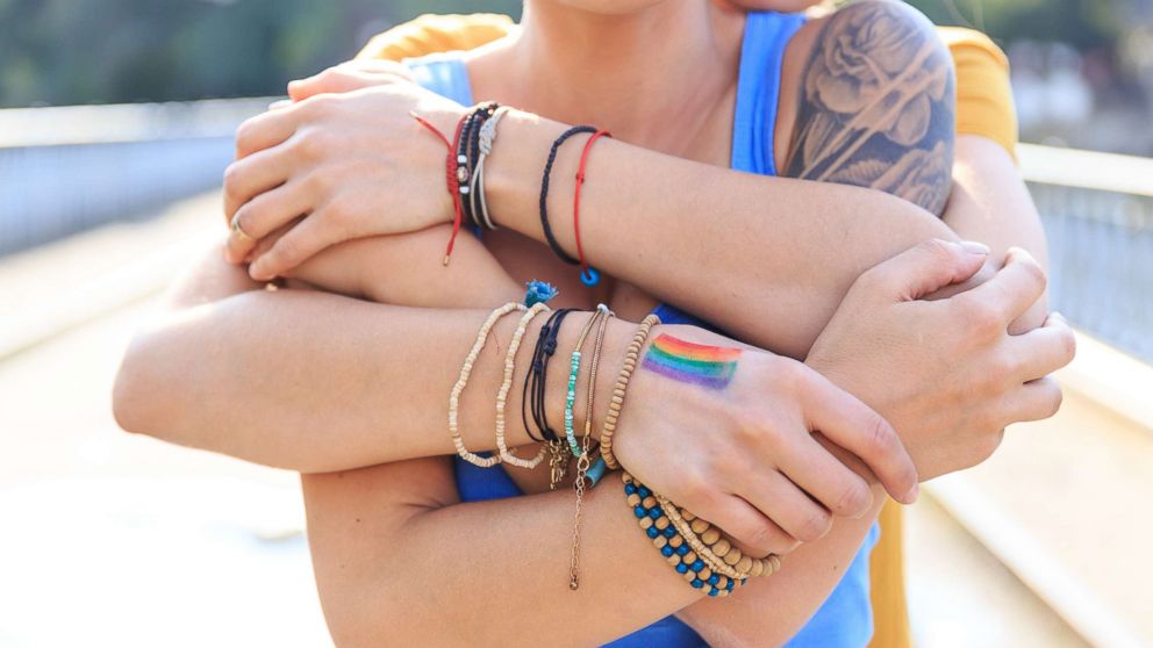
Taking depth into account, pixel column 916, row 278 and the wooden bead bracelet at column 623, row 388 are one hundred twenty-two millimetres apart.
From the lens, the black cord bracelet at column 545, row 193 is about seven hundred millimetres away.
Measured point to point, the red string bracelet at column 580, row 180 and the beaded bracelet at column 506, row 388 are ninety-six millimetres apart.
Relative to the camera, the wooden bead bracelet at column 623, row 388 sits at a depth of six hundred fifty-four millimetres.
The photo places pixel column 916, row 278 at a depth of six hundred fifty-three millimetres.
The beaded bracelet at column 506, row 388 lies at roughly six hundred sixty-eight millimetres from the camera.
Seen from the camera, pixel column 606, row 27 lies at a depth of seven hundred fifty-nine millimetres.
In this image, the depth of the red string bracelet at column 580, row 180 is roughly six hundred ninety-nine millimetres.
